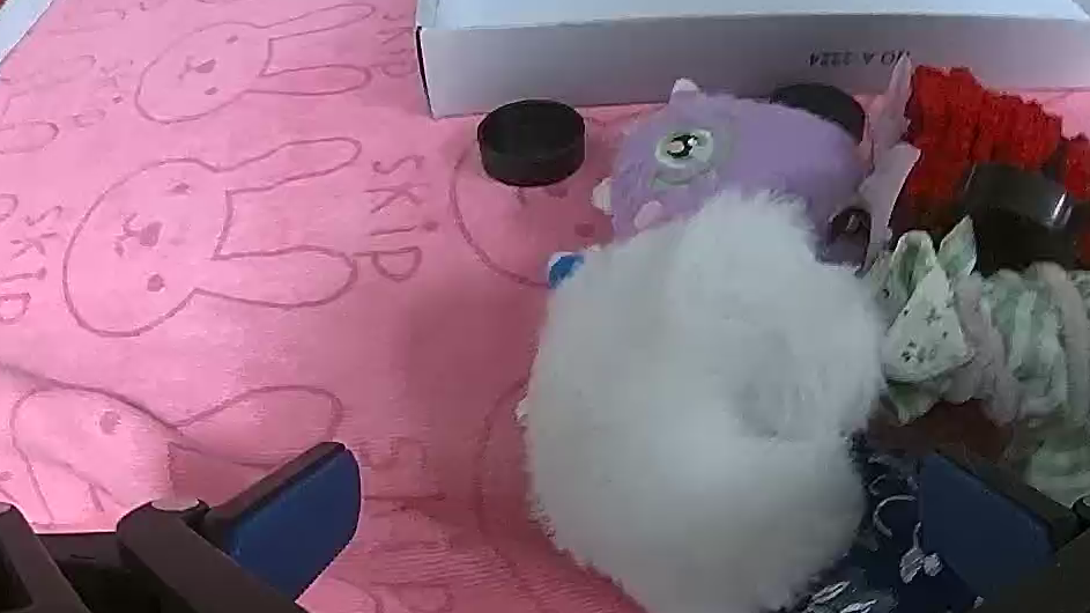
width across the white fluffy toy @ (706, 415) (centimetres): 8.3
